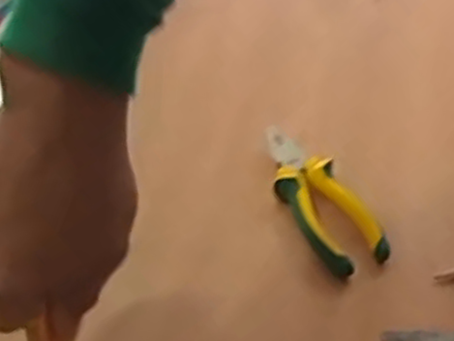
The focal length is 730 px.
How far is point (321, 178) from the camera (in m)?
0.569
